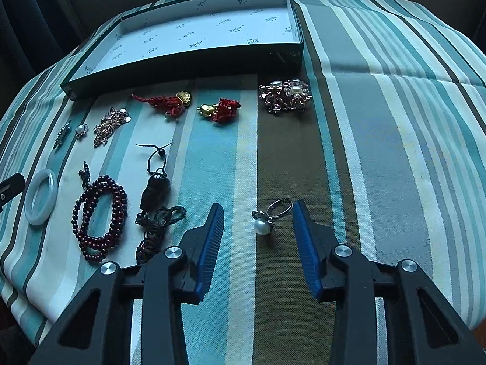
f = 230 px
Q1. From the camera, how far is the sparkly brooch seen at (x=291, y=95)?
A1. 18.3 centimeters

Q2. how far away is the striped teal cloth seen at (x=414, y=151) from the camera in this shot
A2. 15.8 centimeters

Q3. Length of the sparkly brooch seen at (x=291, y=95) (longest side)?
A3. 4.4 centimeters

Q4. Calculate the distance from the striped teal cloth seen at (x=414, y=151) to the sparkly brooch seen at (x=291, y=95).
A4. 11.7 centimeters

